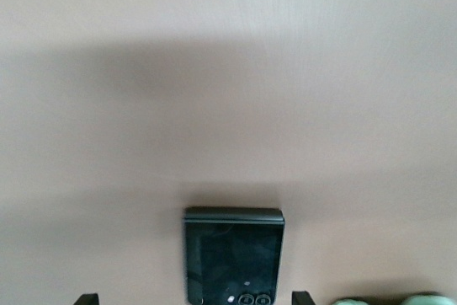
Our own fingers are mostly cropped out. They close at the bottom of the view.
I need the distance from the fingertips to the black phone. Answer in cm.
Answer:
7.7 centimetres.
